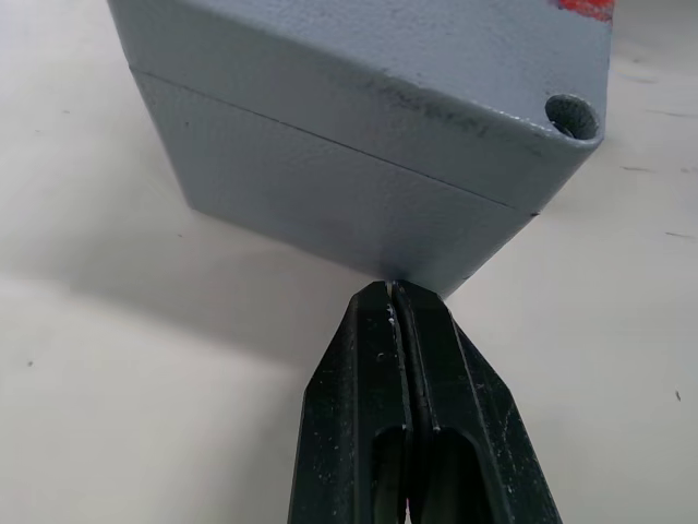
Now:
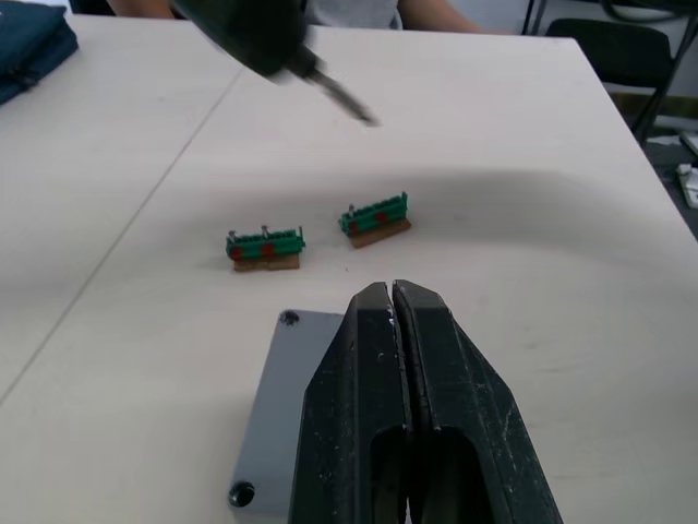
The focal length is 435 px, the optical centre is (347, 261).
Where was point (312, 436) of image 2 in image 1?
on the gripper
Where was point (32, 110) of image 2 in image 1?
out of view
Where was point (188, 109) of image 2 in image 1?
out of view
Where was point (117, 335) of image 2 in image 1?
out of view
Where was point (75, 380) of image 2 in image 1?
out of view
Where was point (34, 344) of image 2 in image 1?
out of view
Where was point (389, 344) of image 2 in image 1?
on the gripper
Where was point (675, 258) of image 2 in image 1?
out of view
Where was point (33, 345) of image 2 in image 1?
out of view
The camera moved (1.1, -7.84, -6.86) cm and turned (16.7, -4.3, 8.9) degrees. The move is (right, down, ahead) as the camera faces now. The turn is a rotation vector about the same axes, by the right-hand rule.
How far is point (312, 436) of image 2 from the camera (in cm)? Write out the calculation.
Same point in image 1: it moves with the camera, so can't triangulate
Depth by eye ≈ 5.8 cm
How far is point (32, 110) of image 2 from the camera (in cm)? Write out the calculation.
Same point in image 1: out of view, so can't triangulate
Depth by eye ≈ 41.7 cm
